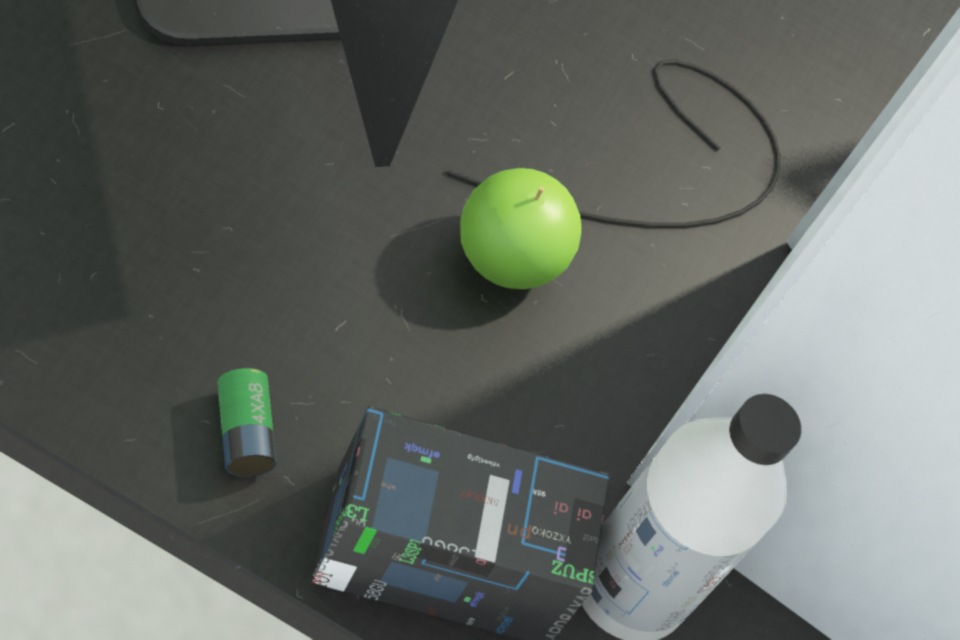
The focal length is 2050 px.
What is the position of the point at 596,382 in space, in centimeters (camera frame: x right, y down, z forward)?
(6.5, 3.5, 114.3)

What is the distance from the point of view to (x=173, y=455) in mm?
1053

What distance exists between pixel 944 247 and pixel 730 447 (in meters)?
0.143

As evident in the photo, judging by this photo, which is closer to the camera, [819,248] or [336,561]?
[819,248]

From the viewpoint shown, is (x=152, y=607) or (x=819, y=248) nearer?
(x=819, y=248)

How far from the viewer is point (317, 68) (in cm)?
120.0

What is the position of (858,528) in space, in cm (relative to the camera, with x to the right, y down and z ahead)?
(18.9, 10.4, 102.3)

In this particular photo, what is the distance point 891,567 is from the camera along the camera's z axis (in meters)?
1.029

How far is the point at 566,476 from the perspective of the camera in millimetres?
1020

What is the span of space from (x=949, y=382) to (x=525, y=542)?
0.219m

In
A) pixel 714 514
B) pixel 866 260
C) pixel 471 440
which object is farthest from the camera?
pixel 471 440

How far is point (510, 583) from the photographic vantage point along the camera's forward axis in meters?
1.001

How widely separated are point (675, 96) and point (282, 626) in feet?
3.021

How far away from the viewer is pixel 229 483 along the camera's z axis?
1053mm

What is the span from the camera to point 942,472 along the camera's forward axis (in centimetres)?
95.8

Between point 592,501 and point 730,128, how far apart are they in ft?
1.100

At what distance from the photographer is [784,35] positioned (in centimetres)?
131.2
